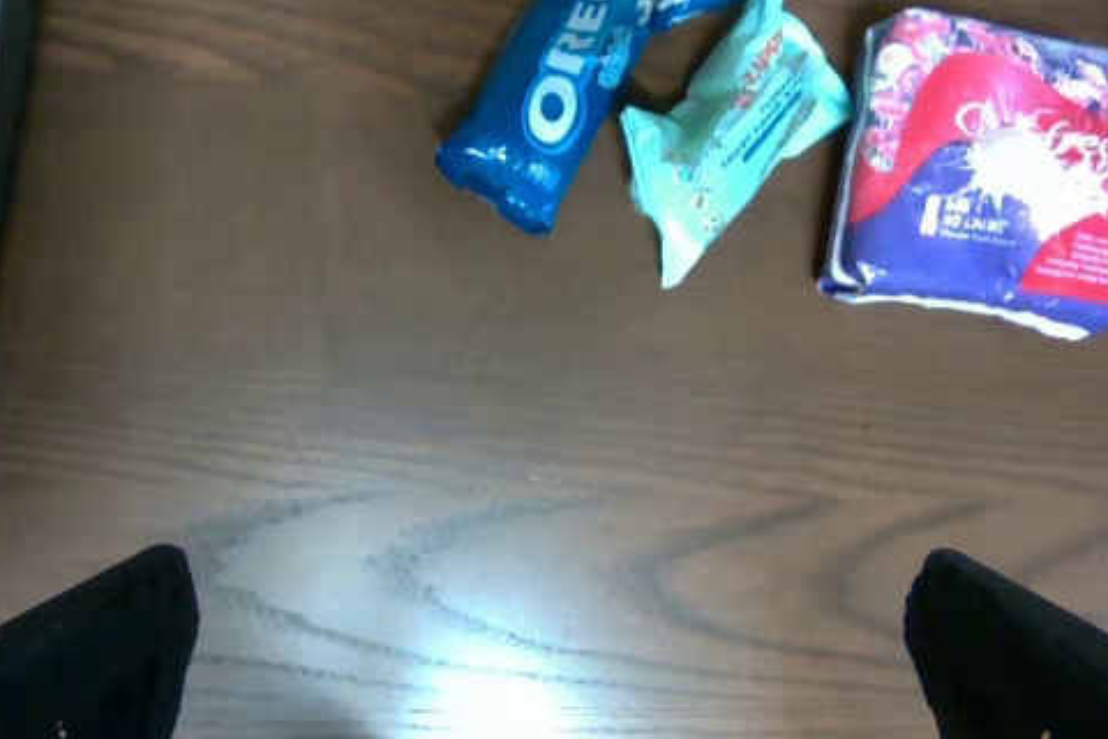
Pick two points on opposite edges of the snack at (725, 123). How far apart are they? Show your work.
Actual size: about 10.4 cm
Opposite edges: (638, 209), (812, 40)
Size in pixels = sqrt((812 - 638)^2 + (209 - 40)^2) = 243 px
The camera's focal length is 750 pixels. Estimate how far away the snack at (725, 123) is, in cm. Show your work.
Distance from the camera = focal length * actual size / size in pixels = 750 * 10.4 / 243 = 32.1 cm
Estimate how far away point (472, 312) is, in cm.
34.4
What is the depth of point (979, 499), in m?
0.377
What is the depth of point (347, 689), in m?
0.335
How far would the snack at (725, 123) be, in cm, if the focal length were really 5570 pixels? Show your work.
Distance from the camera = focal length * actual size / size in pixels = 5570 * 10.4 / 243 = 238.4 cm
